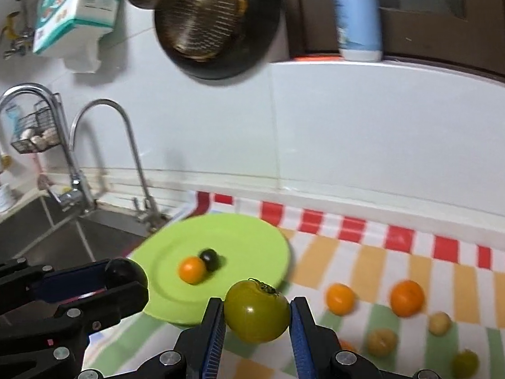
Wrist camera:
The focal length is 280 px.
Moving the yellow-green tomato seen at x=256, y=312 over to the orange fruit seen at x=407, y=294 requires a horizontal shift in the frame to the right.
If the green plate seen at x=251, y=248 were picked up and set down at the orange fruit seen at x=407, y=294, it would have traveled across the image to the right.
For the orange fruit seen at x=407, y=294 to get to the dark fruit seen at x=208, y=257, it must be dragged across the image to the left.
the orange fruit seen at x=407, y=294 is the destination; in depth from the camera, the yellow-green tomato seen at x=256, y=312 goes farther
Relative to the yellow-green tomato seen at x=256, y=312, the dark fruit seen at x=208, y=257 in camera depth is farther.
